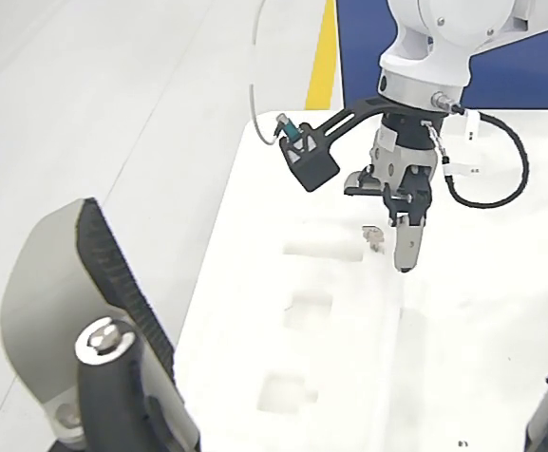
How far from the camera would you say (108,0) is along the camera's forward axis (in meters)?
2.66

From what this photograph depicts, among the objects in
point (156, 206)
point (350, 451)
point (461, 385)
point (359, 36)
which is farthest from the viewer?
point (156, 206)

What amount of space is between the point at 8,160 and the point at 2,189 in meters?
0.16

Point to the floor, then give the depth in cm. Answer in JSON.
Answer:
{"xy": [64, 41], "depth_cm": 241.0}

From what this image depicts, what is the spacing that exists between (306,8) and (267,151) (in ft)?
6.07

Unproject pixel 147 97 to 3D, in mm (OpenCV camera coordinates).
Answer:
(-516, -532, 1981)

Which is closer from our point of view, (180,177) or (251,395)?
(251,395)

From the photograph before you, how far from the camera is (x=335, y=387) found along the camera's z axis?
441 mm

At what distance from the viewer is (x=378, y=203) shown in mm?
626

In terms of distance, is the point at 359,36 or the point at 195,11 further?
the point at 195,11

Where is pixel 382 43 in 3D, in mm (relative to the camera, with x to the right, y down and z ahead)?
(180, -310, 744)

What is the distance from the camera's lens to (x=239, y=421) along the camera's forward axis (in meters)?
0.44

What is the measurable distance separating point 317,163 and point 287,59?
177.5 cm

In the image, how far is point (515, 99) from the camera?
741mm

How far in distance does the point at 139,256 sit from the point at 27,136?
872 mm

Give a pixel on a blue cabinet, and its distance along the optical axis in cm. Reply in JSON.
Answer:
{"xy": [362, 19], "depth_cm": 72.8}

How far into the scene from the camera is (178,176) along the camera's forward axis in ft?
5.37

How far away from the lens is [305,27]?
2.17m

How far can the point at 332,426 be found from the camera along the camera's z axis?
0.42 m
